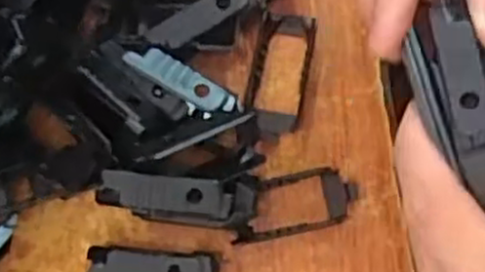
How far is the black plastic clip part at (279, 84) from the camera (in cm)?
29.9
